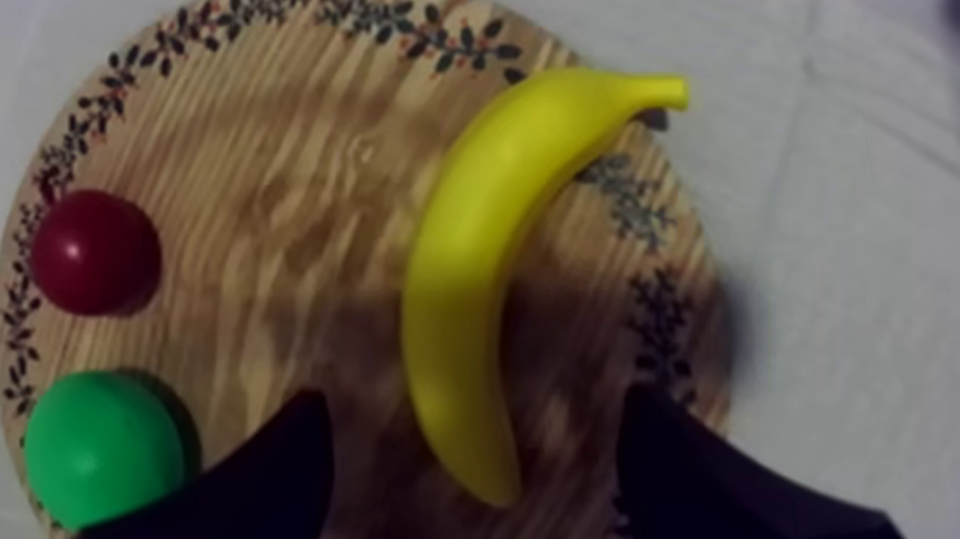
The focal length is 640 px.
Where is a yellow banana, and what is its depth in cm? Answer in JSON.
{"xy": [490, 254], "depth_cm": 20.1}
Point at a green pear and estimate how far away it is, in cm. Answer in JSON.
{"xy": [103, 447], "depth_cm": 19.7}
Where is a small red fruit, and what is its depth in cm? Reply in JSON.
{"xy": [94, 251], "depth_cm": 21.3}
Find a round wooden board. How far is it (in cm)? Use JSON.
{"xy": [294, 221], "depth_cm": 24.7}
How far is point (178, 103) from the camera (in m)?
0.249
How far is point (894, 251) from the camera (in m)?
0.214
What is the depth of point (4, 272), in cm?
25.4
